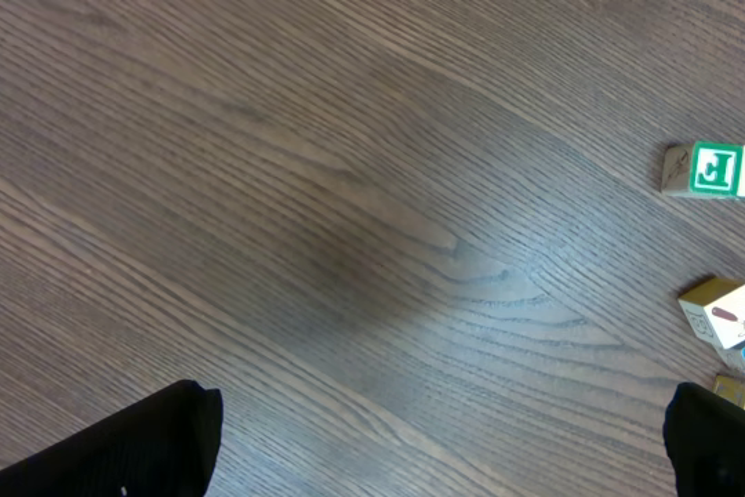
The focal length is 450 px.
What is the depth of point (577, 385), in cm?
30.4
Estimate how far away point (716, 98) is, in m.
0.295
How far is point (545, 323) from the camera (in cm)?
30.1
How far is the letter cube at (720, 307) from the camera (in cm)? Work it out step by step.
Actual span ≈ 4.1 cm
Edge pixels: (707, 282), (739, 342)
Span in the image = √((739 − 707)² + (342 − 282)²) = 68 px
Distance = focal length × actual span / span in the image = 450 × 4.1 / 68 = 27.1 cm
